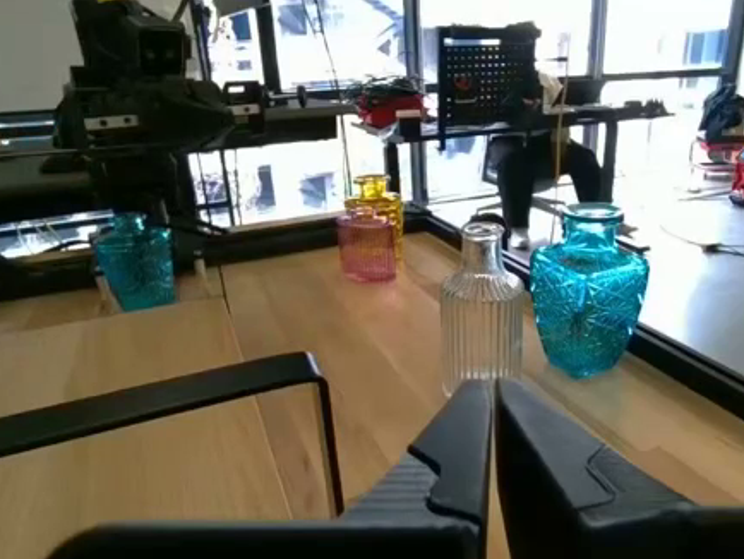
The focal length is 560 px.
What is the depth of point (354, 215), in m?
0.638
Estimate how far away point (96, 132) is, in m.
0.474
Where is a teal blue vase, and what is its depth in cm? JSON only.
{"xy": [136, 246], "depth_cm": 54.7}
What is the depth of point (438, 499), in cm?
6.2
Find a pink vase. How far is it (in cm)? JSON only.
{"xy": [367, 249], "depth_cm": 63.5}
